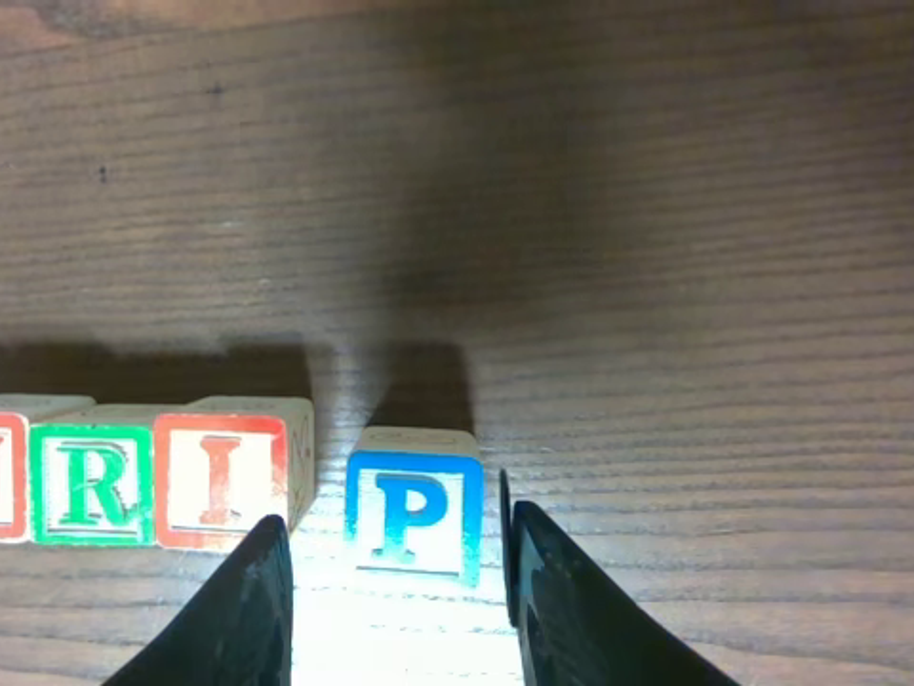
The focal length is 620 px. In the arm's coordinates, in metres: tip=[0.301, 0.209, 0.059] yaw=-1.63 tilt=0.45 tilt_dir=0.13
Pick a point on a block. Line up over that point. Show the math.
Block: pixel (416, 477)
Spot straight below the gripper: (402, 506)
Gap right in the picture ≈ 0.004 m
Gap up in the picture ≈ 0.006 m
Picture right, in the arm's axes = (cos(yaw), sin(yaw)) = (cos(-1.63), sin(-1.63)) = (-0.059, -0.998)
Picture up, in the arm's axes = (-sin(yaw), cos(yaw)) = (0.998, -0.059)
Move = gap right × picture right + gap up × picture up = 0.004 × (-0.059, -0.998) + 0.006 × (0.998, -0.059) = (0.006, -0.004) m
Target = tip + move = (0.301, 0.209) + (0.006, -0.004) = (0.307, 0.205) m
Distance to move = √(0.006² + (-0.004)²) = 0.007 m
Lined up before moving (within 0.02 m)? 0.007 < 0.02, so yes
